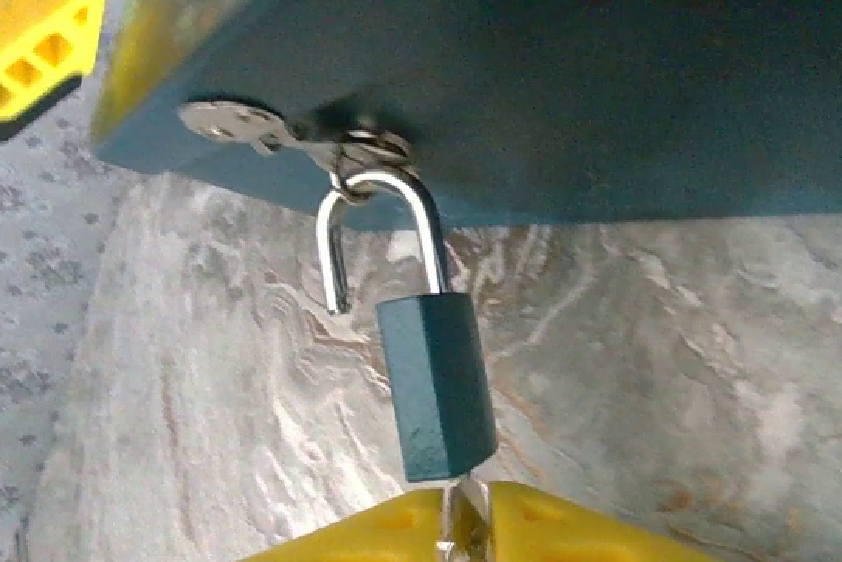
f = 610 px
If a hand at the photo's centre reaches for the hasp located at (258, 123), does it go right or left? -> Left.
Suppose the hasp located at (258, 123) gets towed away from the padlock located at (436, 379). Which side of the hasp located at (258, 123) is at the back, left or right? -> Right.
Suppose you tipped the photo onto its side so its top edge faced right. Which of the padlock located at (436, 379) or the hasp located at (258, 123) would sit nearer the left edge? -> The padlock.
